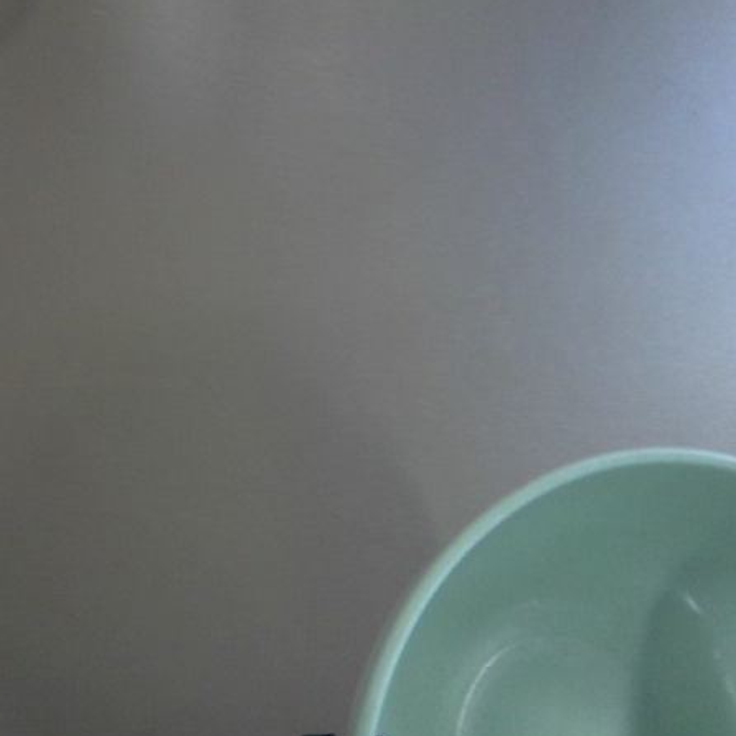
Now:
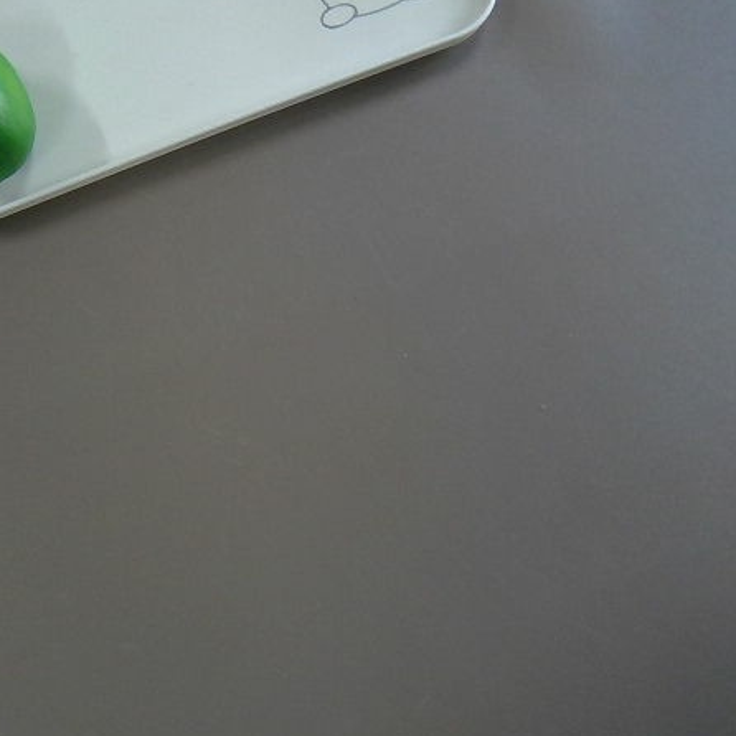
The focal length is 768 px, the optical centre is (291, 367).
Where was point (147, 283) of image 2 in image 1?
out of view
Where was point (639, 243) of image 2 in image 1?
[166, 395]
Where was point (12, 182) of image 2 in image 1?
out of view
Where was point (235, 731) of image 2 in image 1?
out of view
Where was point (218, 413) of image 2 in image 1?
out of view
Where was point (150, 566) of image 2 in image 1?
out of view
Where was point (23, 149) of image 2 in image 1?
out of view
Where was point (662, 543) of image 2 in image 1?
out of view
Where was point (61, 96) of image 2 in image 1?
out of view
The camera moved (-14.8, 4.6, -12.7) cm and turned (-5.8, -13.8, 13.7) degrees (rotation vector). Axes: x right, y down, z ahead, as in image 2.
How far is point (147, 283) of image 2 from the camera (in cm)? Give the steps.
Same point in image 1: out of view, so can't triangulate
Depth ≈ 36.7 cm
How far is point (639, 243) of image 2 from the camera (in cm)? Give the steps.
Same point in image 1: (166, 395)
Lens distortion: small
Without the rotation = (166, 395) rotated by (5.8, 13.8, -13.7) degrees = (351, 324)
Disparity in x = 351 − 639 = -288 px
Pixels from centre = 351 − 291 = 60 px
Depth = (focal length × move right − pixels from centre × move ahead) ÷ disparity = (768 × (-14.8) − 60 × (-12.7)) ÷ (-288) = (-11366.4 − (-762)) ÷ (-288) = -10604.4 ÷ (-288) = 36.8 cm
